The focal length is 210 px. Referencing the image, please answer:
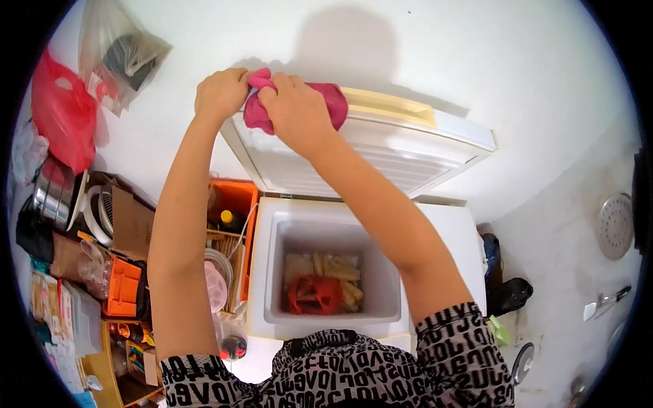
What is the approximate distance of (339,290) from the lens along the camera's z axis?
1005mm

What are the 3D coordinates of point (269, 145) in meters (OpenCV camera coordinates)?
(-0.112, -0.108, 0.385)

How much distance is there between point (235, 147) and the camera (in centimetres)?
41.8

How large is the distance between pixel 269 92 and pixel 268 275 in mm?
597

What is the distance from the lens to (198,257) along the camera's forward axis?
223 mm

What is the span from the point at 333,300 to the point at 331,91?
0.90 metres

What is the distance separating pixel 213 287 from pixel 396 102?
64.2cm

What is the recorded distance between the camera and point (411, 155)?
1.278 feet

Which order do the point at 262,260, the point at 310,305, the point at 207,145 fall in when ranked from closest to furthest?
the point at 207,145 < the point at 262,260 < the point at 310,305

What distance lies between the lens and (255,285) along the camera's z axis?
63.9cm

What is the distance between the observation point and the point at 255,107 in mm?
257

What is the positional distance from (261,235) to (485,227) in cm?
144.2

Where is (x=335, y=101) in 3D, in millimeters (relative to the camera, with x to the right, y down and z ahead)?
(12, -152, 296)

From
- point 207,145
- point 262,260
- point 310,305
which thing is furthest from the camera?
point 310,305

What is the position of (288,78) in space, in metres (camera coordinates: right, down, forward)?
(-0.054, -0.171, 0.251)

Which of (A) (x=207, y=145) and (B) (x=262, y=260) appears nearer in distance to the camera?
(A) (x=207, y=145)

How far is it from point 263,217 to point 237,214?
0.10 meters

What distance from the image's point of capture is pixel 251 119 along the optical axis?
0.912 feet

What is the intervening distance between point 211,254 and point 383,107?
0.59 meters

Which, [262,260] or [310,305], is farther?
[310,305]

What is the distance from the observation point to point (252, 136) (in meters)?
0.36

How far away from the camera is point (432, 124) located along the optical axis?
0.31 metres
